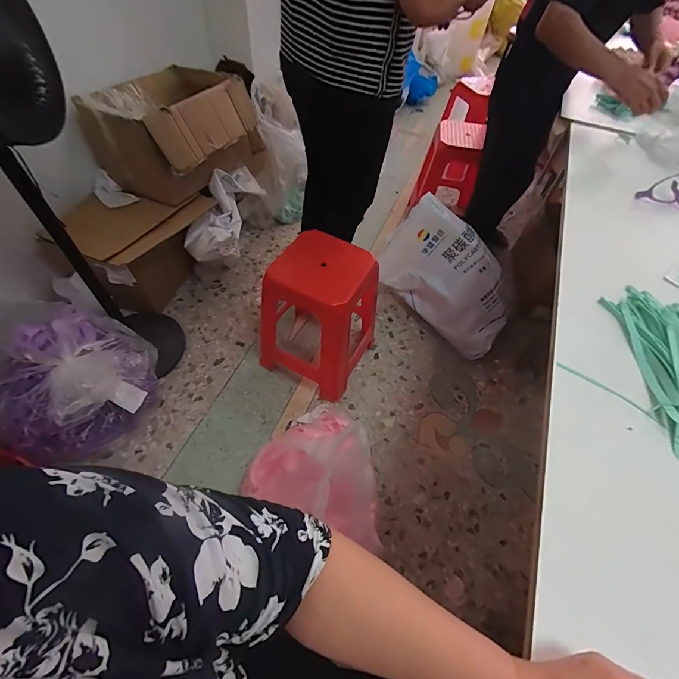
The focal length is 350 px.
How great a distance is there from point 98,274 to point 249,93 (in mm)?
1061

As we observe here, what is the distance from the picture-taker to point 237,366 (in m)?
1.343

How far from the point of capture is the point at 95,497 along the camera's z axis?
0.195 metres

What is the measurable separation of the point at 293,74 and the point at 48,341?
3.704ft

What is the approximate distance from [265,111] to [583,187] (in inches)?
55.80

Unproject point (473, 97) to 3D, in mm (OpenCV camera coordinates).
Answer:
(837, -1505, 2156)

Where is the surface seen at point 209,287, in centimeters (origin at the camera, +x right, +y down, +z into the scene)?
(-59.4, -23.5, 158.0)

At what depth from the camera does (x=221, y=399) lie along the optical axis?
4.134 feet

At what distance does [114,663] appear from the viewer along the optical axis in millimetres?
181

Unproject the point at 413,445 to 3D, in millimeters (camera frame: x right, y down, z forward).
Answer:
(260, 375, 1221)

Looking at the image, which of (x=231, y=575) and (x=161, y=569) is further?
(x=231, y=575)

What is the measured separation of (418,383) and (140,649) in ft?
4.071

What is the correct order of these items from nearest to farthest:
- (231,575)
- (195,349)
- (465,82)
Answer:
(231,575)
(195,349)
(465,82)

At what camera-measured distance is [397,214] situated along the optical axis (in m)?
2.025

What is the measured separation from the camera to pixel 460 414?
1.289 m

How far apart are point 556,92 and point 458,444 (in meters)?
1.296

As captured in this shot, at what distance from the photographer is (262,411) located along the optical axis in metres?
1.233

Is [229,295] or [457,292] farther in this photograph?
[229,295]

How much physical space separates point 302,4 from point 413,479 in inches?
55.80

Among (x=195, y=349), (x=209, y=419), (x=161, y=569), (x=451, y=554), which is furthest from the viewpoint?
(x=195, y=349)

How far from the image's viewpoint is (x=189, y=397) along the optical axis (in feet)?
4.116

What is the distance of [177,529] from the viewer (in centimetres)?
22.8

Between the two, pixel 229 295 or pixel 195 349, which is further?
pixel 229 295
